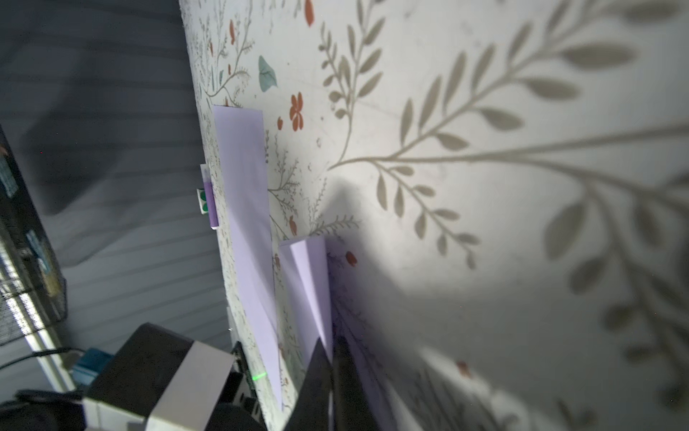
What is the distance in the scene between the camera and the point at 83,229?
524mm

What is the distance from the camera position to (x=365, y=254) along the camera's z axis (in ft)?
0.289

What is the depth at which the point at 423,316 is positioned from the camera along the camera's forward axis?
2.73 inches

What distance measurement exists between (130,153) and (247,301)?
0.428 meters

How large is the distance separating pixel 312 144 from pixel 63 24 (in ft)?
2.063

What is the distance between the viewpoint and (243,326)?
1.534 ft

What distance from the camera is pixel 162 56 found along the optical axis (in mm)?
504

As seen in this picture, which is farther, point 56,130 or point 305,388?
point 56,130

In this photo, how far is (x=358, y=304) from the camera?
98 millimetres

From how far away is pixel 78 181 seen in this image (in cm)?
49.5

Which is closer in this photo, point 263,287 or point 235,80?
point 235,80

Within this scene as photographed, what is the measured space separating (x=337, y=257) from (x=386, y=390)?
0.050 metres

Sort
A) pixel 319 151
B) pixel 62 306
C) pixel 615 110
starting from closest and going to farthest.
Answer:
pixel 615 110 < pixel 319 151 < pixel 62 306

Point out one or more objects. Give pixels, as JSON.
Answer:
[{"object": "paper", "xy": [309, 284]}]

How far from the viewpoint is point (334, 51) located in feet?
0.273

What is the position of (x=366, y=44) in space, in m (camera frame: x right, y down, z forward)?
(0.009, -0.045, 0.070)

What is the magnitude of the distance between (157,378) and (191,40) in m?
0.466

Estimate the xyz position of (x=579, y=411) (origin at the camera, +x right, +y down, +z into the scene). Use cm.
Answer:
(4.4, 3.3, 4.3)
